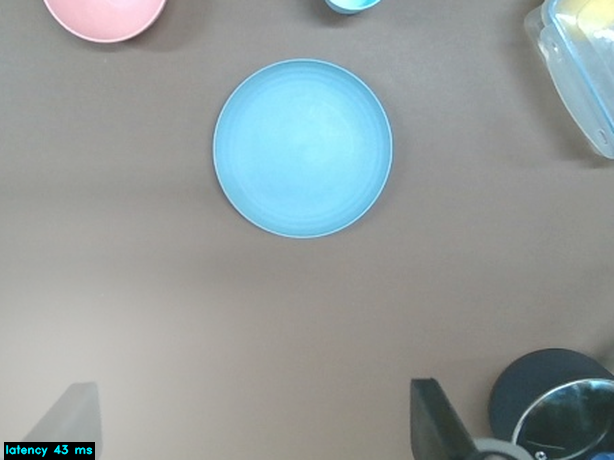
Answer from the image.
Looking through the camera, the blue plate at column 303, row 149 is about 60.1 cm away.
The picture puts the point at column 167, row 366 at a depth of 65.5 cm.
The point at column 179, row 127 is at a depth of 59.7 cm.
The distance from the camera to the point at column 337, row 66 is 58.3 cm.
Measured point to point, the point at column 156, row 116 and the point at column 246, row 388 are 34.8 cm apart.
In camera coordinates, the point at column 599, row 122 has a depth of 55.2 cm.
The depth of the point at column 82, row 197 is 61.1 cm.
